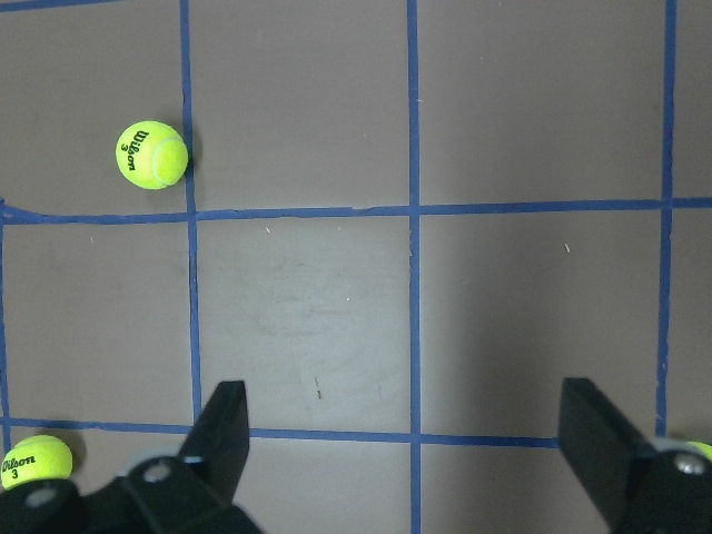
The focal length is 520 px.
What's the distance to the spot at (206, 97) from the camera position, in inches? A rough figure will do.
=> 21 in.
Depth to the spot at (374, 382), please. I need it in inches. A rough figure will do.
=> 21 in.
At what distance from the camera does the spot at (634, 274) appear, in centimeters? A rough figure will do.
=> 50 cm.
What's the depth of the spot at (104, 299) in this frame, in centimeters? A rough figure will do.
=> 58 cm.
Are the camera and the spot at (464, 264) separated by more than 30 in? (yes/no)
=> No.
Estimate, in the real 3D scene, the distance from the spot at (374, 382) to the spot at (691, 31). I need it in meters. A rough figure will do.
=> 0.45 m.
